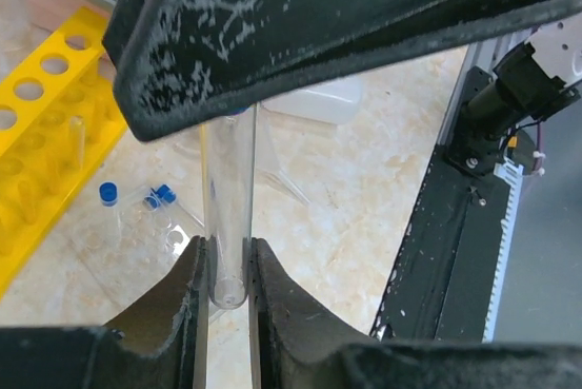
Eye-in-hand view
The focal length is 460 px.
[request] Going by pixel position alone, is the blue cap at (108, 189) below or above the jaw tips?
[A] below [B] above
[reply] B
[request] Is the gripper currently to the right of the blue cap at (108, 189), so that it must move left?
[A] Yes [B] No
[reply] A
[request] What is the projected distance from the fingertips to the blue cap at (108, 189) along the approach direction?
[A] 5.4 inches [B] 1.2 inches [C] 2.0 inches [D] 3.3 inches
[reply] A
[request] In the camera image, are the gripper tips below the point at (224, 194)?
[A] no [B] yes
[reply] B
